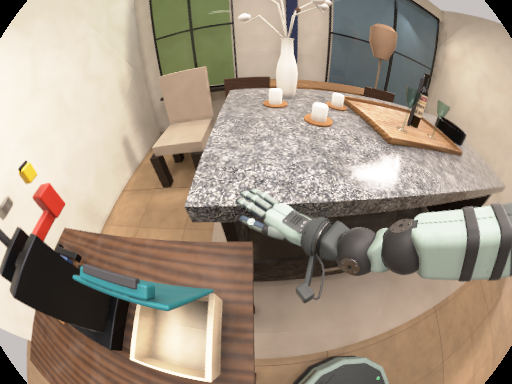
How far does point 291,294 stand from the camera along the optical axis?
1004 millimetres

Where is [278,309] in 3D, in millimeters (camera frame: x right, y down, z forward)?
(139, 724, 940)

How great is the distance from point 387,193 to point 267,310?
37.50 inches

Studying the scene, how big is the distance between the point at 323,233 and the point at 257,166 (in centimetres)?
27.8

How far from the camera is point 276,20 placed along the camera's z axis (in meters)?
1.557

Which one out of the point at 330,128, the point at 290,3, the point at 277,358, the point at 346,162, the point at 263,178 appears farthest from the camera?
the point at 290,3

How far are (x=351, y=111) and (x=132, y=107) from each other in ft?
8.194

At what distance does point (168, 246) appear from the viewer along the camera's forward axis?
1.196ft

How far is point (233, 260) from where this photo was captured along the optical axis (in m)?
0.344

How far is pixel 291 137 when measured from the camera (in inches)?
22.80

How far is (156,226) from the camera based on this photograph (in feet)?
4.621

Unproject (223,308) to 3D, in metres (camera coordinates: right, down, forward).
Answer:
(-0.059, 0.210, 0.274)

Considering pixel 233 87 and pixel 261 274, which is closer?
pixel 261 274

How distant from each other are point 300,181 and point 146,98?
9.249 ft

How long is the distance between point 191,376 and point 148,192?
6.308ft

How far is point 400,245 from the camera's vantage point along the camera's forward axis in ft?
0.467

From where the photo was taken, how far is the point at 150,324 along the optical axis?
0.222 metres

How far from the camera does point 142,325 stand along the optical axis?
0.200 metres

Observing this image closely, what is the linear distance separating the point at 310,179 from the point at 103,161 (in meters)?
2.045

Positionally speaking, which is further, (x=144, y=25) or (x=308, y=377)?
(x=144, y=25)

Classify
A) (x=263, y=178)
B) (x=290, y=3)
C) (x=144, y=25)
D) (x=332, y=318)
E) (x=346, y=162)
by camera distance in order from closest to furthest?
(x=263, y=178)
(x=346, y=162)
(x=332, y=318)
(x=290, y=3)
(x=144, y=25)

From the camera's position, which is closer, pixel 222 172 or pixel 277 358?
pixel 222 172

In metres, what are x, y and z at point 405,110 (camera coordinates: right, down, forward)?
(1.105, -0.603, 0.906)
